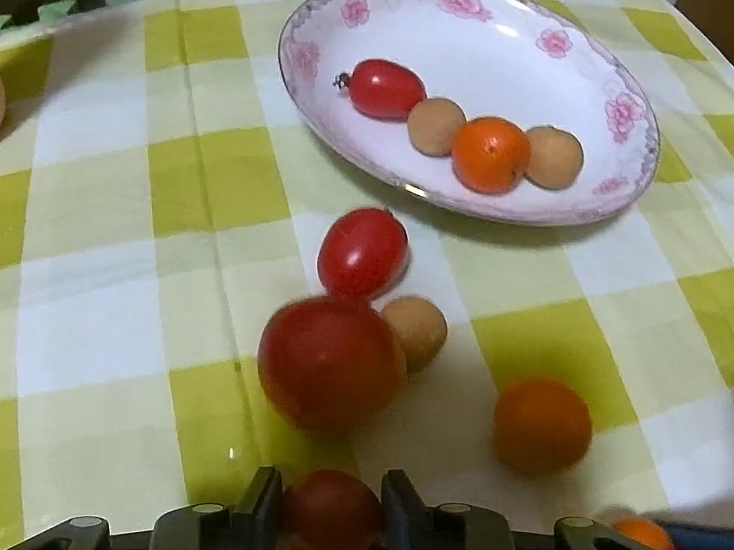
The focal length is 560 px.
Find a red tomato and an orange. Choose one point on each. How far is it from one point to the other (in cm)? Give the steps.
Red tomato: at (363, 252), depth ≈ 18.7 cm
Orange: at (543, 421), depth ≈ 16.4 cm
Offset in the image plane ≈ 7.8 cm
Depth offset = 18.7 − 16.4 = 2.3 cm
Distance = √(offset in the image plane² + depth offset²) = √(7.8² + 2.3²) = 8.1 cm
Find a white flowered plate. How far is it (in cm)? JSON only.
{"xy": [484, 48], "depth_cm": 27.0}
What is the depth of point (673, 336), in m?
0.213
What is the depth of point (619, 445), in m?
0.190
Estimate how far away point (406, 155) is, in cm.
22.9
